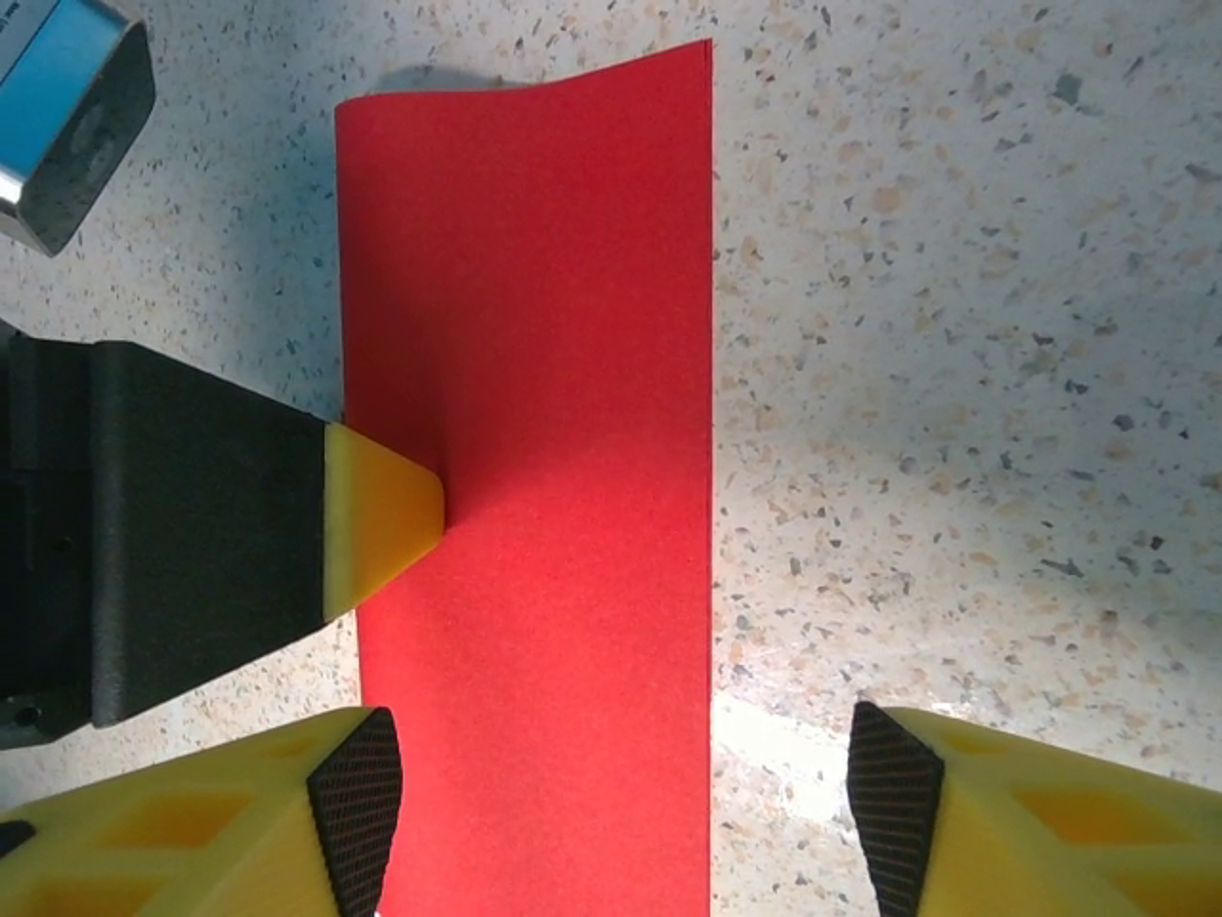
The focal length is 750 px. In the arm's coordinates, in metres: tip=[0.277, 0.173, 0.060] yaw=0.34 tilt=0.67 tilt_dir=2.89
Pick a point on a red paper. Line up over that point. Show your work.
Red paper: at (527, 228)
Where the gripper would land: (784, 628)
Error right in the image ~ -0.057 m
Error up in the image ~ 0.079 m
Image right, in the arm's axes = (cos(yaw), sin(yaw)) = (cos(0.34), sin(0.34)) = (0.943, 0.333)
Image up, in the arm's axes = (-sin(yaw), cos(yaw)) = (-0.333, 0.943)
Move = error right * image right + error up * image up = -0.057 * (0.943, 0.333) + 0.079 * (-0.333, 0.943) = (-0.080, 0.056) m
Target = tip + move = (0.277, 0.173) + (-0.080, 0.056) = (0.197, 0.229) m
Length of the move = sqrt((-0.080)**2 + 0.056**2) = 0.098 m
Already lined up (within 0.02 m)? 0.098 >= 0.02, so no
